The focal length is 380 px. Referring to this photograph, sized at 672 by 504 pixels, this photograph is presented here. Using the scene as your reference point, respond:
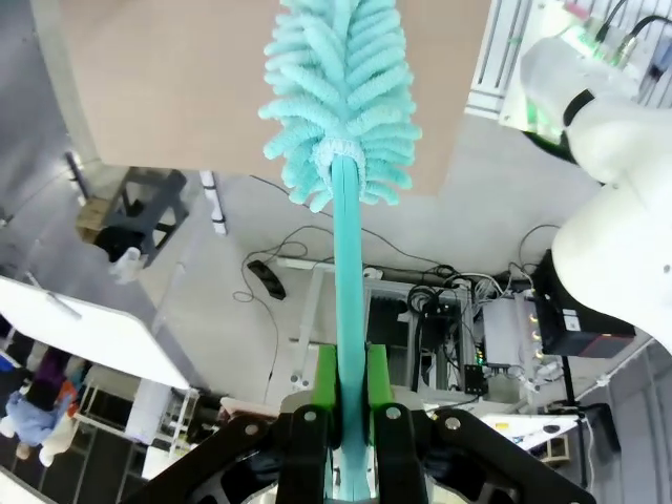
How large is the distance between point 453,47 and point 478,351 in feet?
5.716

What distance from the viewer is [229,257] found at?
7.418ft

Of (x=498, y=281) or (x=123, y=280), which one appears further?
(x=498, y=281)

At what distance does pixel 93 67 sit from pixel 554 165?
1.595 metres

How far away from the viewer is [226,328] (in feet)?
9.792

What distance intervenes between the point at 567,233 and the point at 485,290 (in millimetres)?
1778

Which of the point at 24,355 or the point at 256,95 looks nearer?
the point at 256,95

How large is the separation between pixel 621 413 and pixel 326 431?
373.2 centimetres

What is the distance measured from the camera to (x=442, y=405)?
5.111 feet

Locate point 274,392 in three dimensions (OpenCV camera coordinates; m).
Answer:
(-0.745, 1.486, 4.036)

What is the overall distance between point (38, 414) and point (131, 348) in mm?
3073

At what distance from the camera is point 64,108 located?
150.5 cm

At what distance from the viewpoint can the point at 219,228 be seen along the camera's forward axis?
80.24 inches

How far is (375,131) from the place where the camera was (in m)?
0.136

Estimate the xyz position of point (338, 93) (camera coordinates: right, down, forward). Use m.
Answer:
(-0.001, -0.060, 0.129)

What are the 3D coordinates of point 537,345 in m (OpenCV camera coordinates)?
(1.054, 0.469, 1.834)

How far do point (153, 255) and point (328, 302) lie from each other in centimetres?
114.2

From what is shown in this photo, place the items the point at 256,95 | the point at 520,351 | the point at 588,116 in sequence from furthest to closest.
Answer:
the point at 520,351, the point at 256,95, the point at 588,116

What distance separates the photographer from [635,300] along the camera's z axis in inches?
10.95

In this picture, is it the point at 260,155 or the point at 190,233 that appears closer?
the point at 260,155

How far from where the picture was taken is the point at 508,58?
0.507 metres

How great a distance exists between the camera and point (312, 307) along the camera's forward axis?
198.8 cm

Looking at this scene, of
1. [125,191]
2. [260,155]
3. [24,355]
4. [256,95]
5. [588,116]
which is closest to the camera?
[588,116]
